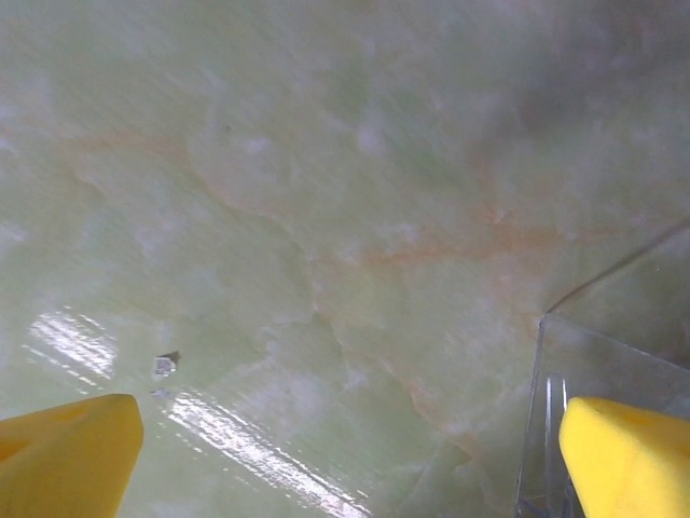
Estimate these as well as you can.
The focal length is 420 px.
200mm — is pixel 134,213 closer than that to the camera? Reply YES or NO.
YES
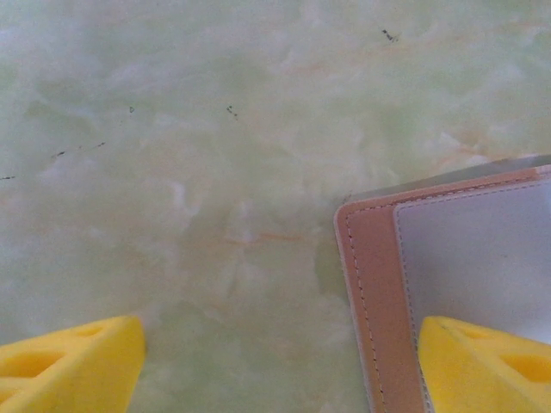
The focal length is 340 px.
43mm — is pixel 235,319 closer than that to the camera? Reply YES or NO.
NO
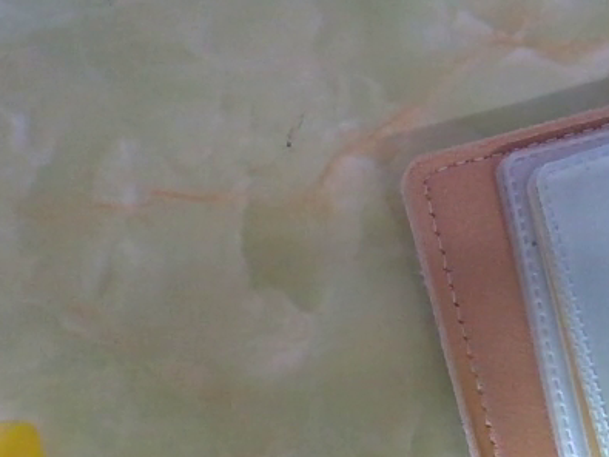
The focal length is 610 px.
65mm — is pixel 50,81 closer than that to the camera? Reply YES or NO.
NO
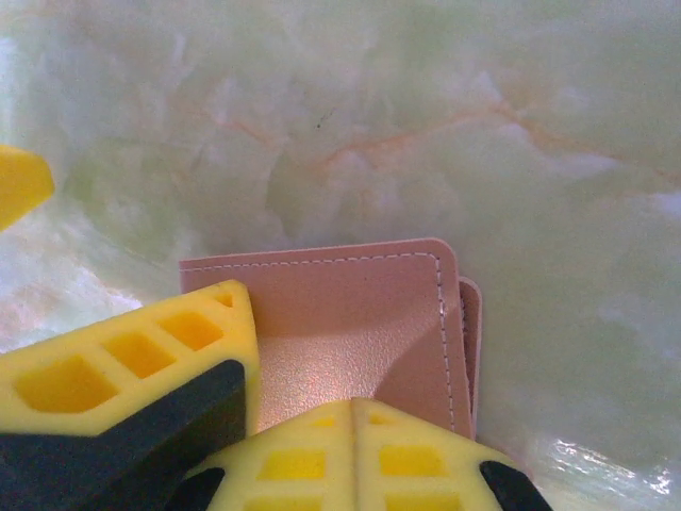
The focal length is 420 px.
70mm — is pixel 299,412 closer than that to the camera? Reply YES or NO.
NO
